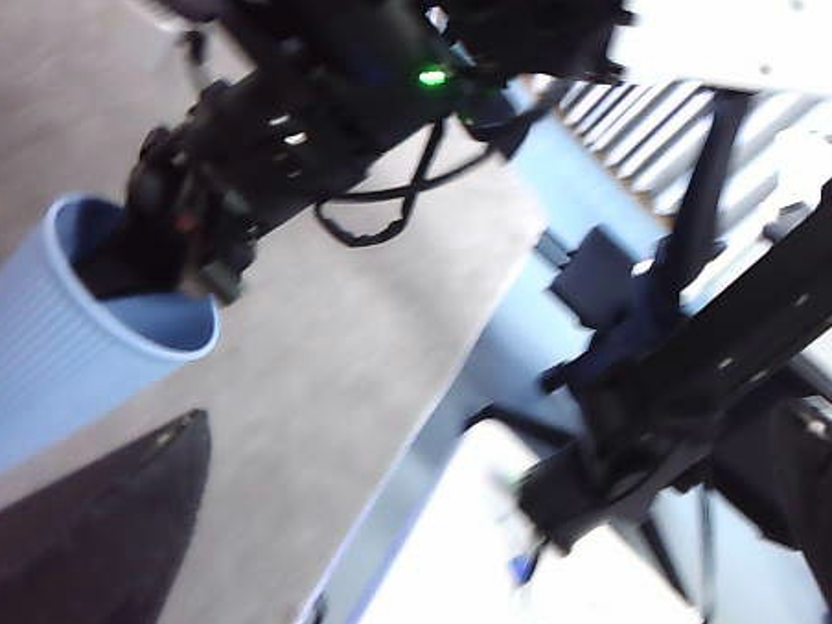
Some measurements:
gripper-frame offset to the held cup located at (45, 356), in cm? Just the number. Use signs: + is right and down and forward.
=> -17.7, 7.9, 18.3
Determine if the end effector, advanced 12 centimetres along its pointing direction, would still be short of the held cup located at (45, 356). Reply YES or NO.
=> YES
